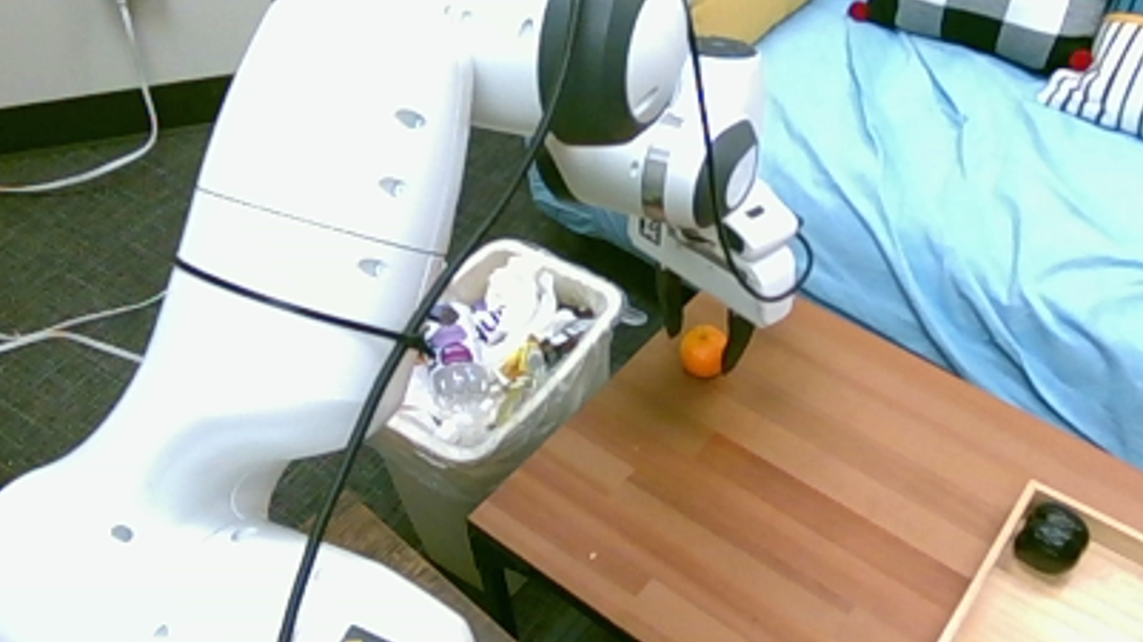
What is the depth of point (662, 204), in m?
0.942
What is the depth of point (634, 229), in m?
1.175
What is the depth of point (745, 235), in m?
1.026
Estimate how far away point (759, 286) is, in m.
1.045
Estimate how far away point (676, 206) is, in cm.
93.9
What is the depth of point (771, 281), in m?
1.046
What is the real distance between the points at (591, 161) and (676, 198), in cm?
7.9
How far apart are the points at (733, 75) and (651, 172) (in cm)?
11.5
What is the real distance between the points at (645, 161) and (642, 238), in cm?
24.3
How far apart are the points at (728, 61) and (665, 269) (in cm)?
27.5
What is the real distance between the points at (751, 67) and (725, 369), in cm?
32.9
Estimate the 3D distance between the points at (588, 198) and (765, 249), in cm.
17.5
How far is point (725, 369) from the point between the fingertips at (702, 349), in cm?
4.7
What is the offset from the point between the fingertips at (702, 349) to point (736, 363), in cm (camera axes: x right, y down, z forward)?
3.3, 1.4, -3.6
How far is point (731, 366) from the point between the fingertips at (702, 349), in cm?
5.2
